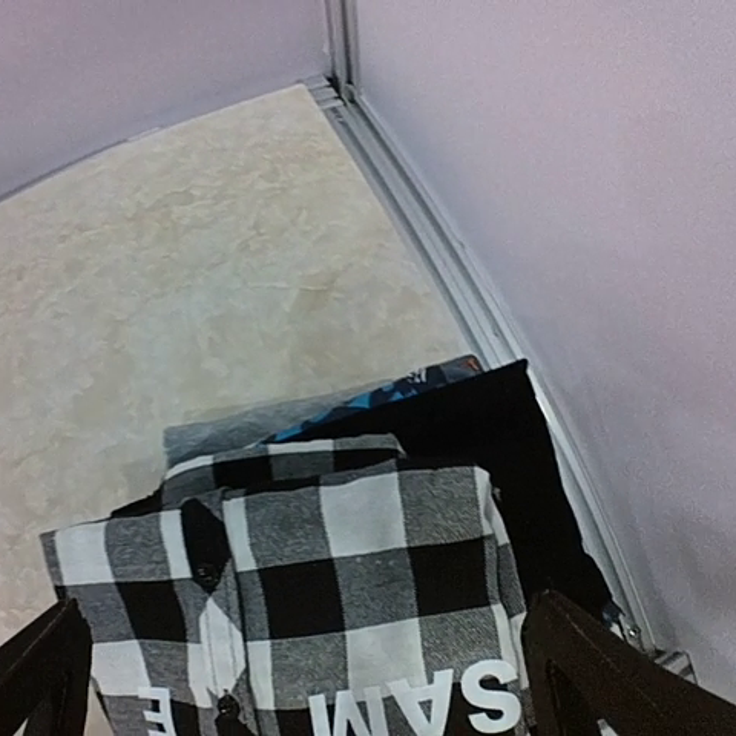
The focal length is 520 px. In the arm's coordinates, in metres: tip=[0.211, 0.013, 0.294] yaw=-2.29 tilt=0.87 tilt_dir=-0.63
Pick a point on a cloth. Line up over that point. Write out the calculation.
Cloth: at (335, 591)
Where the gripper would land: (342, 608)
Offset right in the picture ≈ -0.003 m
Offset up in the picture ≈ 0.009 m
Picture right, in the arm's axes = (cos(yaw), sin(yaw)) = (cos(-2.29), sin(-2.29)) = (-0.659, -0.752)
Picture up, in the arm's axes = (-sin(yaw), cos(yaw)) = (0.752, -0.659)
Move = offset right × picture right + offset up × picture up = -0.003 × (-0.659, -0.752) + 0.009 × (0.752, -0.659) = (0.009, -0.004) m
Target = tip + move = (0.211, 0.013) + (0.009, -0.004) = (0.220, 0.009) m
Distance to move = √(0.009² + (-0.004)²) = 0.010 m
Lined up already (within 0.02 m)? 0.010 < 0.02, so yes
